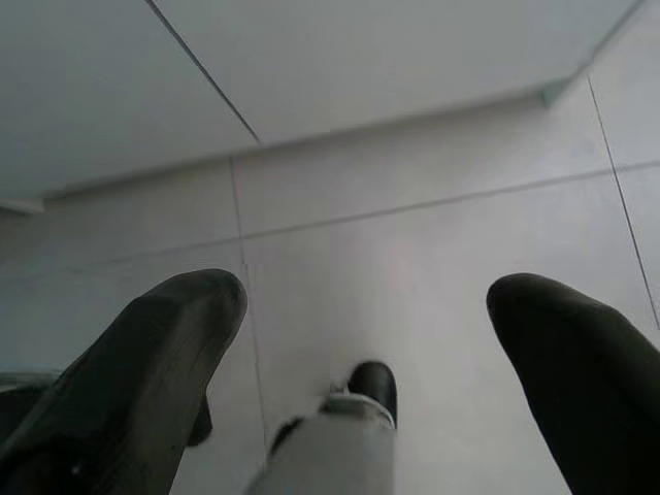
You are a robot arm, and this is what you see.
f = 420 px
range offset the spot at [575, 130] behind the spot at [506, 51]: 8.2 in
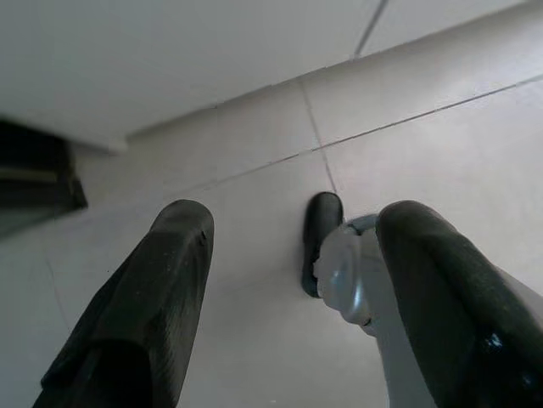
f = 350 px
range offset the spot at [450, 48] behind the spot at [409, 203]: 20.9 in
